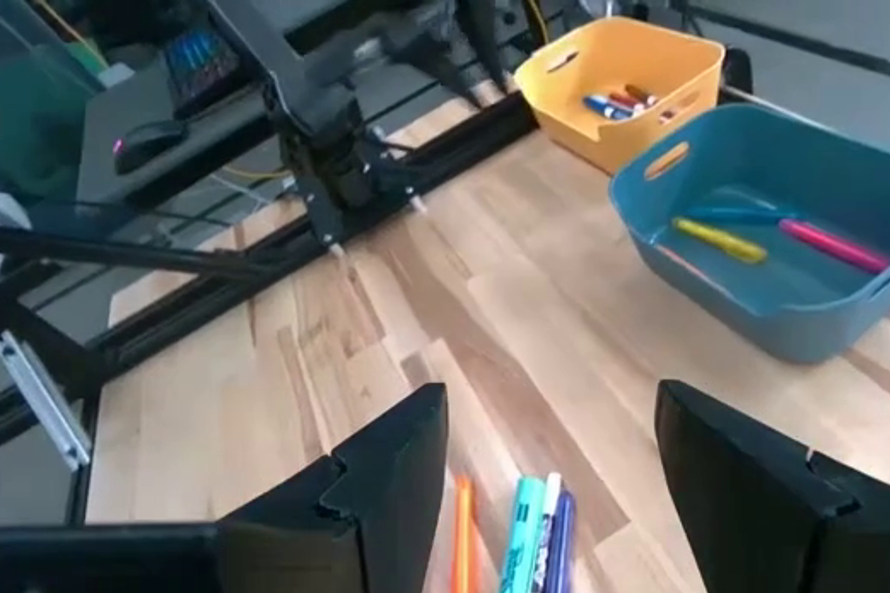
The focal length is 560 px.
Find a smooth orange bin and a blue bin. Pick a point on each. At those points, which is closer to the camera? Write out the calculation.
Smooth orange bin: pixel (619, 52), depth ≈ 64.2 cm
Blue bin: pixel (747, 159), depth ≈ 47.5 cm
Depths: 47.5 < 64.2
Answer: blue bin
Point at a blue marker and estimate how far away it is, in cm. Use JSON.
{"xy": [600, 105], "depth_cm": 65.2}
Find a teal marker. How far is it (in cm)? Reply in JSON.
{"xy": [523, 540], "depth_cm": 34.0}
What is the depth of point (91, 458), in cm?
55.2
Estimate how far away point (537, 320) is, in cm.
48.0
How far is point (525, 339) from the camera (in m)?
0.470
